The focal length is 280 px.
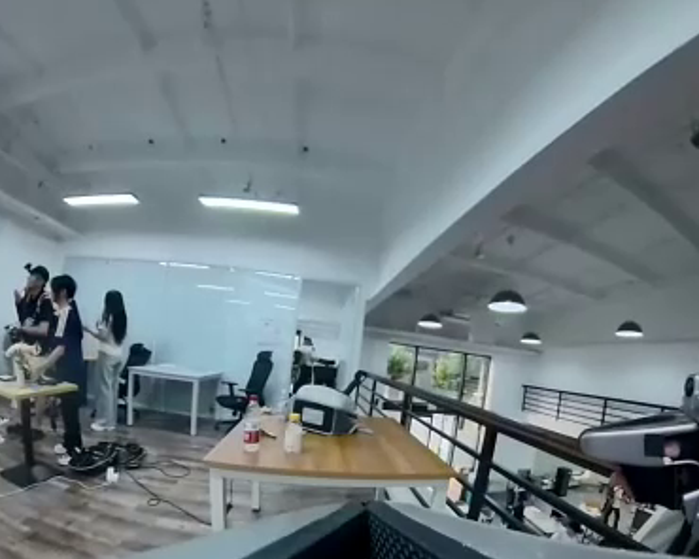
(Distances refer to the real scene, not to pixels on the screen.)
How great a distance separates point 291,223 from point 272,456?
13.949 feet

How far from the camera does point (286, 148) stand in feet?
12.713

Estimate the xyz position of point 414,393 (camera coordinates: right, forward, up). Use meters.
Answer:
(0.531, 2.143, -0.913)

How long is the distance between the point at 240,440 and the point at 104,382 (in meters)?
2.992

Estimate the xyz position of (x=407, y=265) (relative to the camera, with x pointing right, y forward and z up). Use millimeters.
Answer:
(572, 2882, 153)

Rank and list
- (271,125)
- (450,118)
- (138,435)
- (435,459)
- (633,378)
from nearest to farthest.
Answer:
(435,459)
(450,118)
(138,435)
(271,125)
(633,378)

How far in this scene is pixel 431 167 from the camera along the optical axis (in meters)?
2.582

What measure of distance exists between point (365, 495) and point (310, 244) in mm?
3801

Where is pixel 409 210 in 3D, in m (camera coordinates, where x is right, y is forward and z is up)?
(0.636, 3.156, 0.767)

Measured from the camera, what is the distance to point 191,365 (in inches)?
158.37

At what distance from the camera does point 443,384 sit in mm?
7340

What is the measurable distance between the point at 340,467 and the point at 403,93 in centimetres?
329.7

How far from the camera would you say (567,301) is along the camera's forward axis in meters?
6.361

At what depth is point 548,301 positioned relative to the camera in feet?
21.989

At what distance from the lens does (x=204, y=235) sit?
4650 millimetres

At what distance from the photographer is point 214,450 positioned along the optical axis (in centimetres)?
94.9

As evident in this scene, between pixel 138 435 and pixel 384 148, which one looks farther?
pixel 384 148

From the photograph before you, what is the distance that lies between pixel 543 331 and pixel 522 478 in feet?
25.986

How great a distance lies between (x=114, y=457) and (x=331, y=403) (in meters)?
2.172

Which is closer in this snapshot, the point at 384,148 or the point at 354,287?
the point at 384,148

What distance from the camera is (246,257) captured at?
464.3 cm

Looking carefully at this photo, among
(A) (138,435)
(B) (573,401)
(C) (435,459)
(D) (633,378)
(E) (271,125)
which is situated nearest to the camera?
(C) (435,459)

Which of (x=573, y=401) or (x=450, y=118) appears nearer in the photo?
(x=450, y=118)
